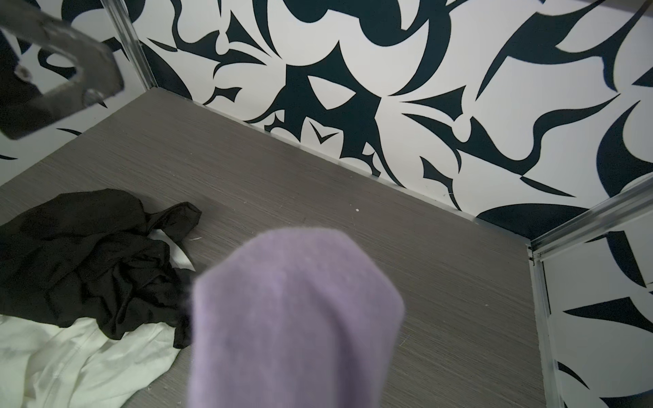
depth from camera for the point at x=491, y=222
Round it. Say it as you would aloud.
Fifty-eight centimetres
Which is more close to camera, the point at x=172, y=300 or the point at x=497, y=109?
The point at x=172, y=300
Say whether the point at x=534, y=351 is located less than 30 centimetres from the camera that shot this. Write 1 for yes and 0 for no.
0
Can you estimate how far the point at x=47, y=102 is from the point at x=534, y=351? Round it. Say it as you would aloud.
Sixty-seven centimetres
Compared with the point at x=527, y=123, is the point at x=47, y=102 farther from the camera? Write 1 for yes and 0 for no.
0
